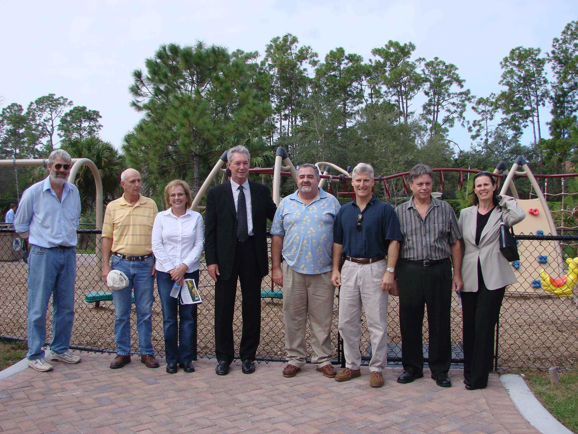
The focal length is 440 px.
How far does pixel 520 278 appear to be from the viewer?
8078mm

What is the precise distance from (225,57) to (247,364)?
21010 mm

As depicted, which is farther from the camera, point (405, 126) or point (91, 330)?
point (405, 126)

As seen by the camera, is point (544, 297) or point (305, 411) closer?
point (305, 411)

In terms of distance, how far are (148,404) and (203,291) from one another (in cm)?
469

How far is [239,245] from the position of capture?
3.67 m

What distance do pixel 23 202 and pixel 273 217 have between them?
2107 millimetres

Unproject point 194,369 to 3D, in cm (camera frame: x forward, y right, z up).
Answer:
(374, -81, -131)

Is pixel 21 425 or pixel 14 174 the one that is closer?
pixel 21 425

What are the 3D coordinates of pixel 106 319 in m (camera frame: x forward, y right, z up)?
(5.97, -2.49, -1.39)

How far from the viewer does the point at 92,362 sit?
3955 millimetres

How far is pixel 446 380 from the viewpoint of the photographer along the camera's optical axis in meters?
3.35

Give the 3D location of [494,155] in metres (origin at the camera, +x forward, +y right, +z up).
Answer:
(32.75, 15.38, 4.63)

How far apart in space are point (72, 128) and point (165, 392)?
54446 millimetres

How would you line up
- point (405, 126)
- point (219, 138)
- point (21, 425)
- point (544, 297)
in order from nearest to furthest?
point (21, 425)
point (544, 297)
point (219, 138)
point (405, 126)

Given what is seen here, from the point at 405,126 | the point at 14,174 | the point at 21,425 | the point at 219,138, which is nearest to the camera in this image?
the point at 21,425

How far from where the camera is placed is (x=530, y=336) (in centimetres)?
514

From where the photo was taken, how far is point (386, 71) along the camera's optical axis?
3712 cm

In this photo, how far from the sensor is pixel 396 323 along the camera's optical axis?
5.57m

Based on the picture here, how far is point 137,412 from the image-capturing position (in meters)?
2.91

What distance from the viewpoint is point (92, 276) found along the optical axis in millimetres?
9336

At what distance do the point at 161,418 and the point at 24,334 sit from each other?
330 cm

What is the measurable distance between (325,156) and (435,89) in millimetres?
14682
